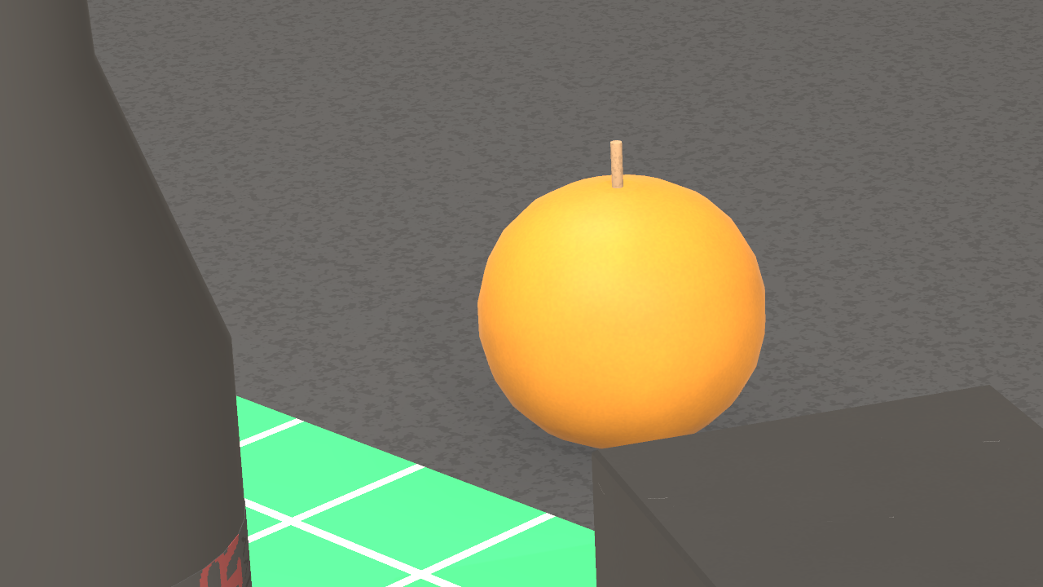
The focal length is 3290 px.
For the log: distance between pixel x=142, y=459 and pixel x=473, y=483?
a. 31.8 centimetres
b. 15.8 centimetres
a
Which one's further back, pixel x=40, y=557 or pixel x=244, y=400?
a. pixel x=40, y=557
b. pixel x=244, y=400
b
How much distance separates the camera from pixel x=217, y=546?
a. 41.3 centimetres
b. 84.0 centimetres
a
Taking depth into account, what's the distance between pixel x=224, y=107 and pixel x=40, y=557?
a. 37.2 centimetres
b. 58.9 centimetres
b
